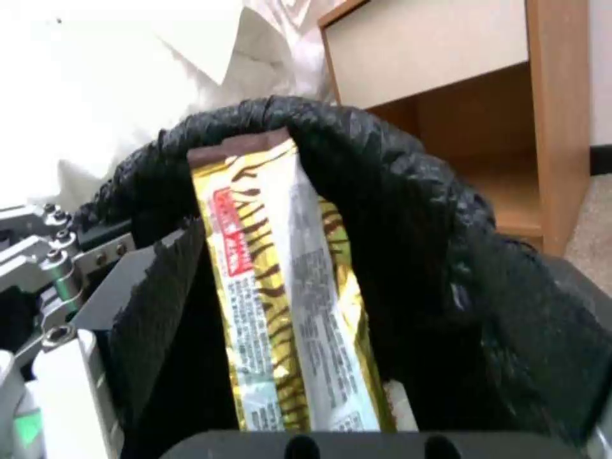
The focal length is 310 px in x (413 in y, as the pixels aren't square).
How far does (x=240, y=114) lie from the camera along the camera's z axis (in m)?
0.17

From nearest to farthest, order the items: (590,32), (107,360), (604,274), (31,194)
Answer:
(107,360) < (31,194) < (604,274) < (590,32)

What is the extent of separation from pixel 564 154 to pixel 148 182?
0.65 m

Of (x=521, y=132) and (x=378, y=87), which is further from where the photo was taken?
(x=521, y=132)

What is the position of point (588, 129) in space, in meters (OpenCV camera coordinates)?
(0.602, -0.163, 0.654)

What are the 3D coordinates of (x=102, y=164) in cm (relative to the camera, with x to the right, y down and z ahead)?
(-29.2, -7.2, 44.3)

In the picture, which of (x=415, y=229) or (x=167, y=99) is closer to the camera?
(x=415, y=229)

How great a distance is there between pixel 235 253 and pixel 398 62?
55.4cm

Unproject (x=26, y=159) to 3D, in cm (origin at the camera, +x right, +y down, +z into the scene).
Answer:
(-35.1, -6.8, 38.8)

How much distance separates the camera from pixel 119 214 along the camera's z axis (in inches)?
7.06

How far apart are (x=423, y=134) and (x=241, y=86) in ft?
1.96

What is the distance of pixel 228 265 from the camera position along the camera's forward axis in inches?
5.13

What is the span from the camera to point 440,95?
0.86 meters

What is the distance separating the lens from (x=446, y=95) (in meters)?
0.85

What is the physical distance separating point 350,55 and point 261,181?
1.950ft

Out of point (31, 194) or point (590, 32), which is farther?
point (590, 32)

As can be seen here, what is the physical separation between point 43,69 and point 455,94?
2.863ft

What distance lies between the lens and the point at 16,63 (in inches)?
15.62

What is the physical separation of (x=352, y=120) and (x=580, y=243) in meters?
0.62

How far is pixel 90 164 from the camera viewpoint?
1.418 feet

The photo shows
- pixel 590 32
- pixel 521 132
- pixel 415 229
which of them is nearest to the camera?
pixel 415 229

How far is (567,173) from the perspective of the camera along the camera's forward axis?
0.55m

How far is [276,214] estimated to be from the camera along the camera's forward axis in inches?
5.08
